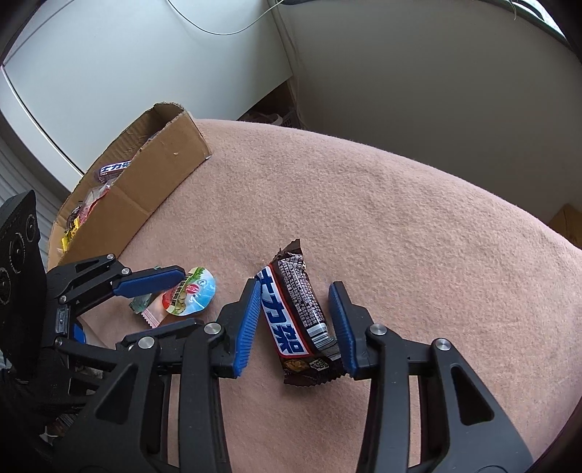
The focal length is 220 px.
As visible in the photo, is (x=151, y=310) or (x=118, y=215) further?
(x=118, y=215)

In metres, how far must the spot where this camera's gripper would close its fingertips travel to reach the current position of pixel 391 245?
0.066

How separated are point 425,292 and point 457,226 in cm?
5.2

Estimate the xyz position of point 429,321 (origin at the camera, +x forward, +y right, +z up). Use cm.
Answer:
(10.2, 7.7, -5.1)

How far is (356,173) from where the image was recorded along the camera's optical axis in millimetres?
164

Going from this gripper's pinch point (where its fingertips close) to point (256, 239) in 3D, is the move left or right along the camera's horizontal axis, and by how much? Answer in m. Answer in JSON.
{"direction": "left", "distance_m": 0.027}

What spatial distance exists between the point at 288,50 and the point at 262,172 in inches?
23.28

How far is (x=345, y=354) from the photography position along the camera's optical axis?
0.074 metres

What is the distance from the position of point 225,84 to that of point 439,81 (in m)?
0.516

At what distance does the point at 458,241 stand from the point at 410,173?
64 millimetres

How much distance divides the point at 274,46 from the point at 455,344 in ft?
2.398

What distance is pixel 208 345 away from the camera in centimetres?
6.8

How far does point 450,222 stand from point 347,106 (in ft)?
1.978

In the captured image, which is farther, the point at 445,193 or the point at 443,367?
the point at 445,193

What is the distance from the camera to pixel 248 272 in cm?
14.7

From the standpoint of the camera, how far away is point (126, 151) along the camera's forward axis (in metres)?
0.268

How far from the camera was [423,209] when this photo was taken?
0.135 meters

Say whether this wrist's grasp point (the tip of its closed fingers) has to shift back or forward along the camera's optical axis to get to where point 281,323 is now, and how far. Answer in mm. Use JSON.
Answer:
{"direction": "back", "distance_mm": 21}

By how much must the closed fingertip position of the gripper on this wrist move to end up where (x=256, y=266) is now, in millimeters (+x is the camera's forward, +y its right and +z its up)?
(19, -25, 12)

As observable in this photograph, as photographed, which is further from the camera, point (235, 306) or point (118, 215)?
point (118, 215)

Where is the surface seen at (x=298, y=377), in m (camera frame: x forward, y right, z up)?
(0.099, 0.003, -0.077)

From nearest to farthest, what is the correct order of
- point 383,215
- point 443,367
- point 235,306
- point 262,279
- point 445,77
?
point 443,367
point 235,306
point 262,279
point 383,215
point 445,77

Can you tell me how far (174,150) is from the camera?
0.193 meters

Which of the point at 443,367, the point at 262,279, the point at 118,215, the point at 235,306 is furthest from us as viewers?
the point at 118,215

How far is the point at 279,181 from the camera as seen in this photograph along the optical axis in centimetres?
18.0

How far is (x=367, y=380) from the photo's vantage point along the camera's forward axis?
9.6cm

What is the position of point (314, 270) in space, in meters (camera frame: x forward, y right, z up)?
(0.136, 0.014, -0.025)
